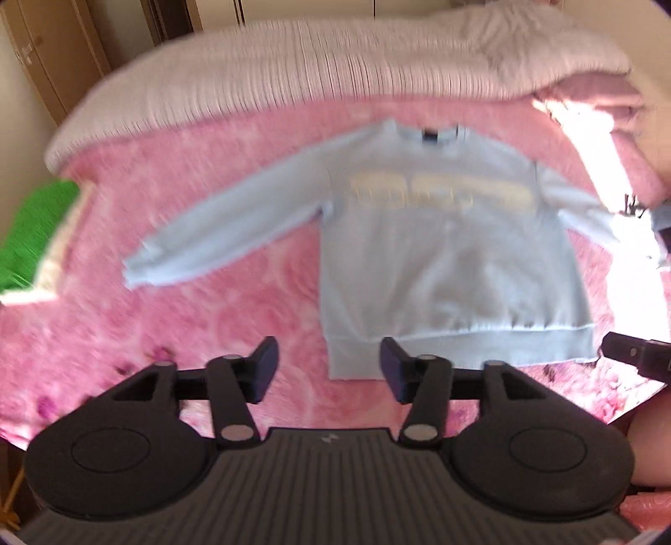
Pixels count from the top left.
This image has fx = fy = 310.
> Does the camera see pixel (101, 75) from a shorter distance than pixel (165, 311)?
no
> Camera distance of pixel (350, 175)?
556mm
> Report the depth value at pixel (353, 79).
672mm
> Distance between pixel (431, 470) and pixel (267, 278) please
412mm
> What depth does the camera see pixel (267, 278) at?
446mm
